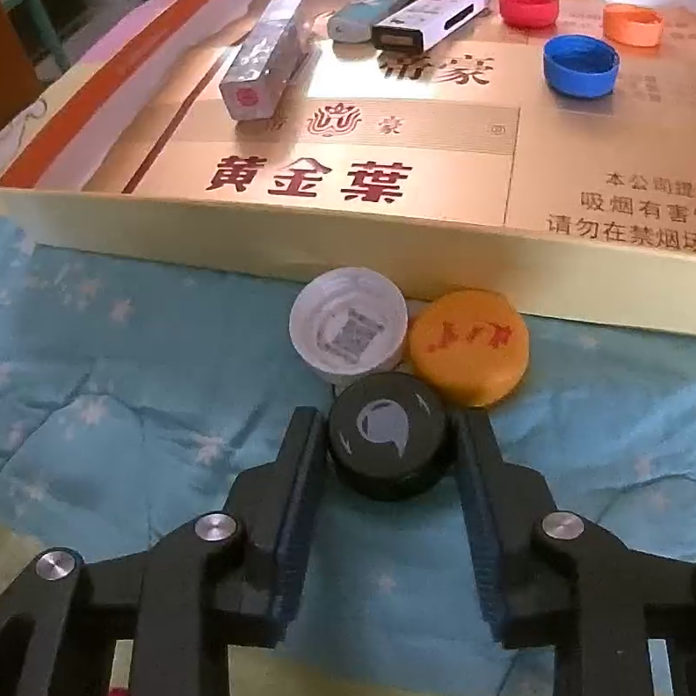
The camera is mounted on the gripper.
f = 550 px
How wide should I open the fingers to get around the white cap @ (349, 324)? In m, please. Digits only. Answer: 0.031
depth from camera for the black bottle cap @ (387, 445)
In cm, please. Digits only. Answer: 11.6
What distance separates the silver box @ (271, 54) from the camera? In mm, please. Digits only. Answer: 207
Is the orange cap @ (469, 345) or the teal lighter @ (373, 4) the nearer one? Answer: orange cap
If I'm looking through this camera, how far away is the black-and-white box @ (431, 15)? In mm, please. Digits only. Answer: 223
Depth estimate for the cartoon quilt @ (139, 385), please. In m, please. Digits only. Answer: 0.146
